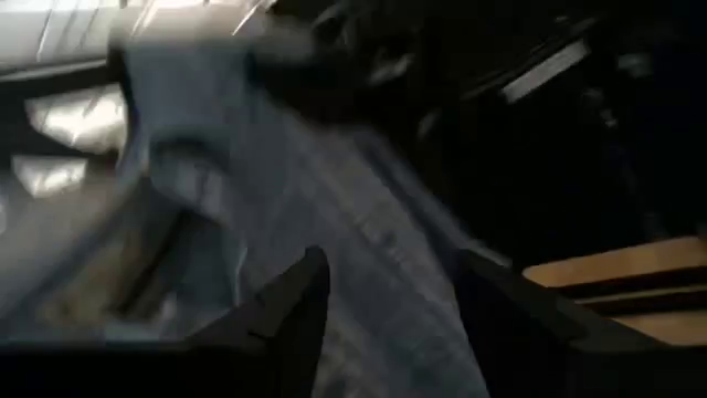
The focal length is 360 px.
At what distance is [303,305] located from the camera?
73 mm

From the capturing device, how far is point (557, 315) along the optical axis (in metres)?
0.065

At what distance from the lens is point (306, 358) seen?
78mm

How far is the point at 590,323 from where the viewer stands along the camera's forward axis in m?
0.062

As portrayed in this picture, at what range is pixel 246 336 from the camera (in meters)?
0.058

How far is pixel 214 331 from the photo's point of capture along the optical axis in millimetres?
60

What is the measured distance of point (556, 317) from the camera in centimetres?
6.4

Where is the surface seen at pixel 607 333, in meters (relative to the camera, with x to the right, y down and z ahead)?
(0.042, 0.022, 0.059)

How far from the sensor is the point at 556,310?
67 millimetres

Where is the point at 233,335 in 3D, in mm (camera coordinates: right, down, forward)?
(-20, 22, 58)

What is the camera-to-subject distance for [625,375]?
4.6 cm

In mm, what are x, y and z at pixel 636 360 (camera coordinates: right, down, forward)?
(35, 20, 44)
